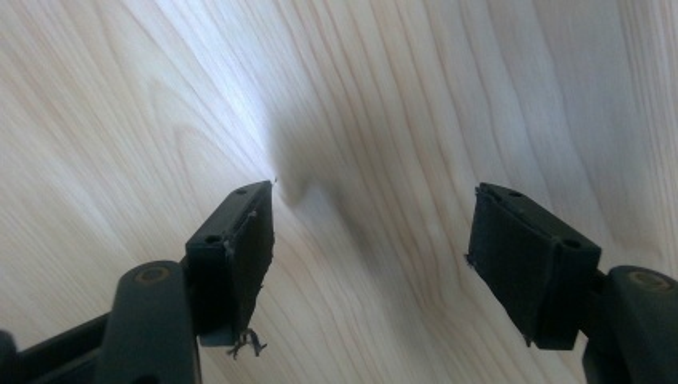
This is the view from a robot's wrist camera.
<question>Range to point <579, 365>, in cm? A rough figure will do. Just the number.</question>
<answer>14</answer>
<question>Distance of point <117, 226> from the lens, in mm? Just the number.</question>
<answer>129</answer>
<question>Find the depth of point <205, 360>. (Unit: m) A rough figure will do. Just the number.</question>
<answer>0.15</answer>
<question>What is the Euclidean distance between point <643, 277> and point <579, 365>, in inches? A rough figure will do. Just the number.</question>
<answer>4</answer>
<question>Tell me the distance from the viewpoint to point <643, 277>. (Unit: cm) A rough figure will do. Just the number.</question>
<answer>6</answer>
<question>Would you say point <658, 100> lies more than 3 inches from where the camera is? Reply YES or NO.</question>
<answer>YES</answer>
